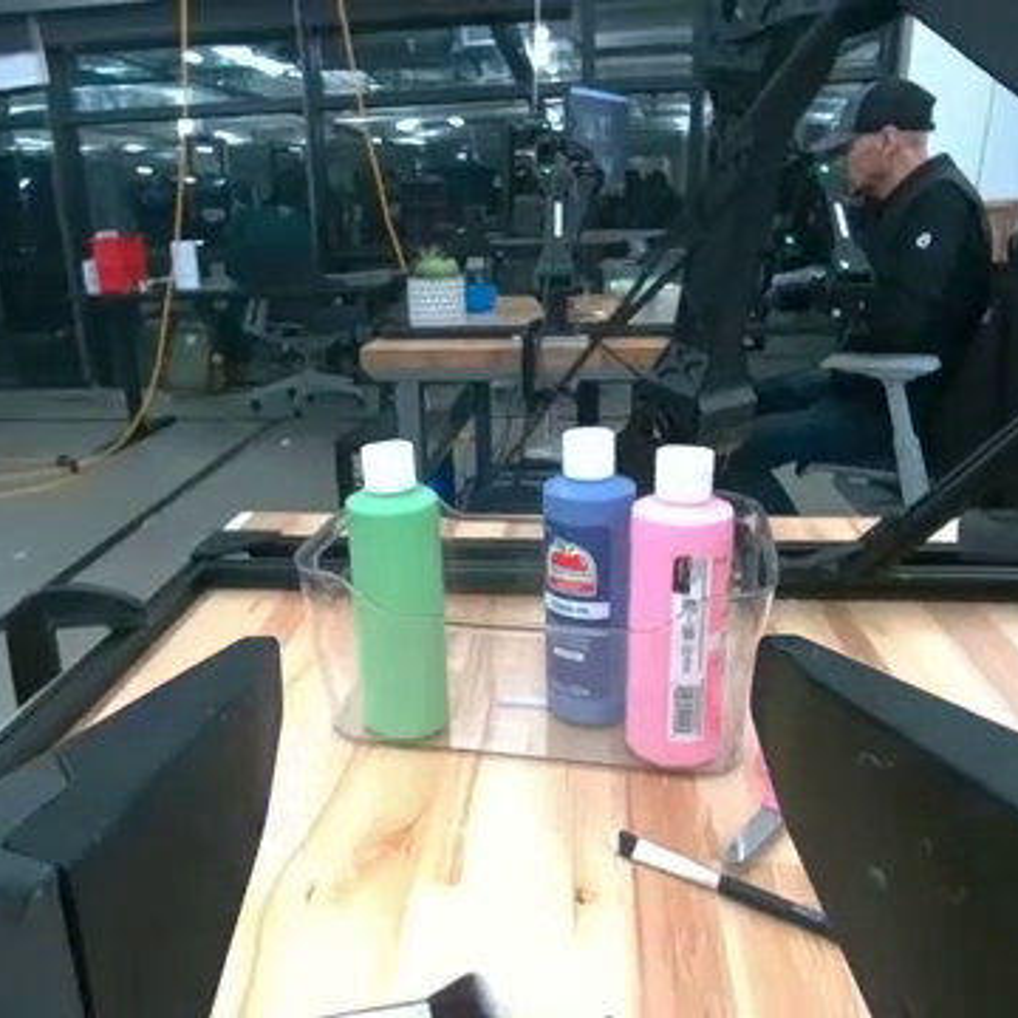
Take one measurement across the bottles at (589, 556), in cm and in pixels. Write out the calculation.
True size ≈ 15.7 cm
Endpoints: (589, 428), (589, 725)
Apparent size = 725 − 428 = 297 px
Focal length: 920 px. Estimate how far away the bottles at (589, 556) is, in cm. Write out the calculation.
Distance from the camera = focal length × true size ÷ apparent size = 920 × 15.7 ÷ 297 = 48.6 cm
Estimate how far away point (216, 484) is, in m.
3.683
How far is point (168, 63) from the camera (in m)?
4.477
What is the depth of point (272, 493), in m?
3.556
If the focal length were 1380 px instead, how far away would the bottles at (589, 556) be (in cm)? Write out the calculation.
Distance from the camera = focal length × true size ÷ apparent size = 1380 × 15.7 ÷ 297 = 72.9 cm
